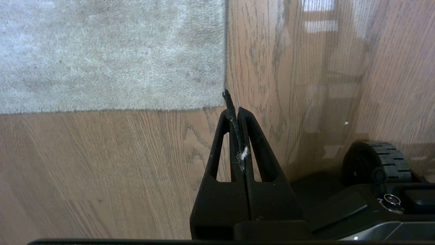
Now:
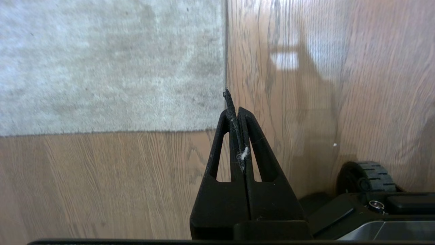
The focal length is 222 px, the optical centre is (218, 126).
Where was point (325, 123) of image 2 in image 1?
[338, 100]
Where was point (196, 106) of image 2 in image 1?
[191, 82]
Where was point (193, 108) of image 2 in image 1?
[187, 84]
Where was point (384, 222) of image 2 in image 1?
[401, 223]
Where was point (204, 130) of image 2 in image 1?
[200, 109]
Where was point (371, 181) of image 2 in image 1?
[385, 168]
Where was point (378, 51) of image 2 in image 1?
[415, 12]
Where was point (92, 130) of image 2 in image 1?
[74, 109]
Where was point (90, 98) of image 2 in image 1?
[66, 72]
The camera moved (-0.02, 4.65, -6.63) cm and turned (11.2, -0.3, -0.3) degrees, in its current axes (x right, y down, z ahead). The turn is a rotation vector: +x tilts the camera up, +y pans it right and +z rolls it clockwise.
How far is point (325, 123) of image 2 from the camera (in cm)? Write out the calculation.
In image 1: (338, 100)
Lens distortion: small
Corrected for the turn = (338, 100) rotated by (-11.2, 0.3, 0.3) degrees = (339, 144)
Disparity in y = 144 - 123 = 21 px
Pixels from centre = 144 - 126 = 18 px
Depth = (focal length * move down - pixels from centre * move ahead) / disparity = (222 * 4.65 - 18 * (-6.63)) / 21 = (1032.3 - (-119.34)) / 21 = 1151.64 / 21 = 54.8 cm
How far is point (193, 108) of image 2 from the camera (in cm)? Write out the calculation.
In image 1: (187, 84)
Lens distortion: small
Corrected for the turn = (187, 84) rotated by (-11.2, 0.3, 0.3) degrees = (189, 128)
Disparity in y = 128 - 108 = 20 px
Pixels from centre = 128 - 126 = 2 px
Depth = (focal length * move down - pixels from centre * move ahead) / disparity = (222 * 4.65 - 2 * (-6.63)) / 20 = (1032.3 - (-13.26)) / 20 = 1045.56 / 20 = 52.3 cm
